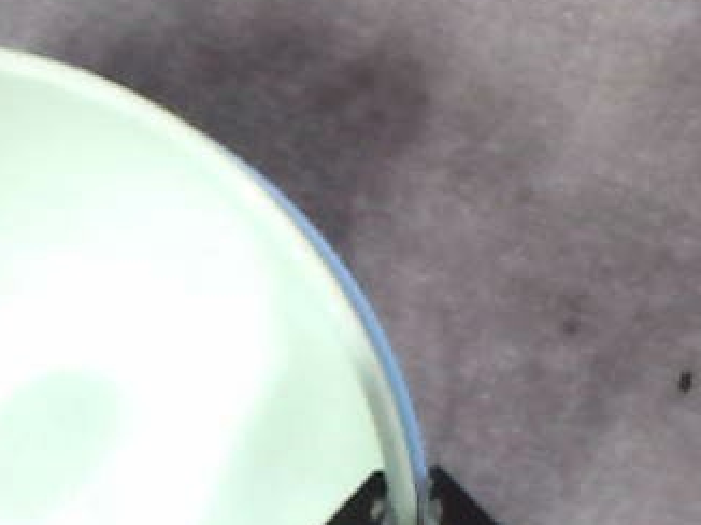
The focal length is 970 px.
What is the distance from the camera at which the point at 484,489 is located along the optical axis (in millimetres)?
187

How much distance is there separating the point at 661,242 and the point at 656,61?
0.034 meters

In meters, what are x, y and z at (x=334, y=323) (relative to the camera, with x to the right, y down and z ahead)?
(-0.002, 0.008, 0.122)

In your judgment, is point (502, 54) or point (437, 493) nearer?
point (437, 493)

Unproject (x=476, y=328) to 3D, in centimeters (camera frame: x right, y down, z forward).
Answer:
(2.5, 1.3, 18.9)

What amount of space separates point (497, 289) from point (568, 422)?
2.9cm

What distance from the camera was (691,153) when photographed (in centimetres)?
18.2

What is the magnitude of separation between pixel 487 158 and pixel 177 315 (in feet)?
0.220

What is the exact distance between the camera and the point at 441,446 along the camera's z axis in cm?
18.9

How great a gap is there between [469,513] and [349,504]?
15mm

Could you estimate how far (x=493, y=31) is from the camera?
0.190 m

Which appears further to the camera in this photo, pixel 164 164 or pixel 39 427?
pixel 39 427

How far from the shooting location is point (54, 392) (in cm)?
17.6

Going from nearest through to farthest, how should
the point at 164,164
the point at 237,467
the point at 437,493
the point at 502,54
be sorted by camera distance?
the point at 437,493 → the point at 164,164 → the point at 237,467 → the point at 502,54

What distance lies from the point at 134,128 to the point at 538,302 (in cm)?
8.7

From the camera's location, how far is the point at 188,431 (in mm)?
173

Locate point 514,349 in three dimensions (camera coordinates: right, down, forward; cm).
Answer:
(3.2, 1.7, 18.7)

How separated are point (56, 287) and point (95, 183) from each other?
0.026m

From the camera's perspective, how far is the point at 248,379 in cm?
16.6

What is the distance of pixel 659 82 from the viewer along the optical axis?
7.23 inches

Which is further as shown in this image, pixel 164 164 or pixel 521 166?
pixel 521 166

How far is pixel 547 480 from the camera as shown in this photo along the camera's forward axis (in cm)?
18.5

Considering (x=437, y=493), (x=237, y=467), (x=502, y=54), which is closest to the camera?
(x=437, y=493)
